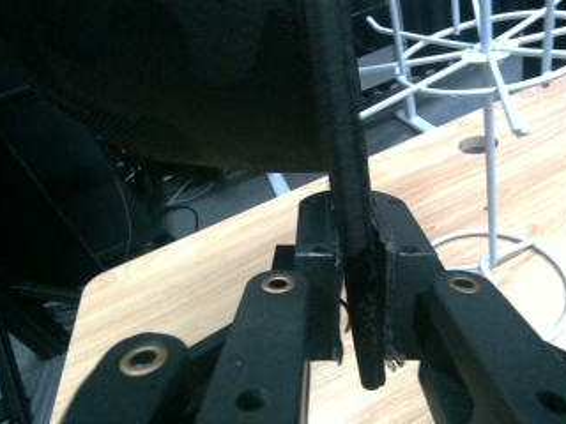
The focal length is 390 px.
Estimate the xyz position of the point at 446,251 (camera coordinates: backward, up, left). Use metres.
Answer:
(-0.362, -0.039, -0.159)

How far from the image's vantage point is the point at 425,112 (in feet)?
6.512

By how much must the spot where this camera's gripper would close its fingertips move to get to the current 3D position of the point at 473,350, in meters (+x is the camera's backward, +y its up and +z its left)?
(0.053, -0.025, -0.015)

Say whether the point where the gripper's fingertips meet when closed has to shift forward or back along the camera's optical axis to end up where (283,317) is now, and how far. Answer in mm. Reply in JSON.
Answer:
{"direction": "back", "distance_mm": 43}

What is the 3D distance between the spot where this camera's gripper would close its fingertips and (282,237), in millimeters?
361

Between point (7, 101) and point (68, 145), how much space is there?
0.309 m

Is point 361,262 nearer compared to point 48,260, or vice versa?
point 361,262

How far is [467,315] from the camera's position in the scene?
0.062m

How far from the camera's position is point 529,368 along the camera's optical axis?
0.050m

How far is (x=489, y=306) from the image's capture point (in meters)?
0.063

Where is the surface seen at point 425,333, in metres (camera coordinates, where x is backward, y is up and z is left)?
(-0.076, -0.025, -0.029)

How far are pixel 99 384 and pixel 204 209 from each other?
1.804m

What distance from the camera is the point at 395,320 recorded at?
0.264 ft

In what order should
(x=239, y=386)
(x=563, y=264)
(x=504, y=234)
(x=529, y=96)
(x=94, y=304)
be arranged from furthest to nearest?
(x=529, y=96), (x=94, y=304), (x=504, y=234), (x=563, y=264), (x=239, y=386)

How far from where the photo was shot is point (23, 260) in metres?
1.213

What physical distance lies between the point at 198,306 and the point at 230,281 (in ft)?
0.138

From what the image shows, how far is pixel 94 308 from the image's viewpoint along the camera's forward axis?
47.6 centimetres

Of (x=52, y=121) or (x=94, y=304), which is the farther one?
(x=52, y=121)

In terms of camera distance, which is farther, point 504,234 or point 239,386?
point 504,234

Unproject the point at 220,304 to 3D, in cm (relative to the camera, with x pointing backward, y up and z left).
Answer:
(-40.9, -9.7, 6.5)

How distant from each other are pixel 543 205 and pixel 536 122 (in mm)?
185

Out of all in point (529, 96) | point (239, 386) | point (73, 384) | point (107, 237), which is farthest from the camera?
point (107, 237)

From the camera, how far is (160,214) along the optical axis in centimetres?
178.7

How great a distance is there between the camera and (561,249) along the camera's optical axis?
1.042ft

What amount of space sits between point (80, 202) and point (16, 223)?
24.3cm

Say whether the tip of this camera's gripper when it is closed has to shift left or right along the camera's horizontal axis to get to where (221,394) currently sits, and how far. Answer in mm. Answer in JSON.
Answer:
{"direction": "left", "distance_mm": 21}

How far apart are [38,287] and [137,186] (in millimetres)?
569
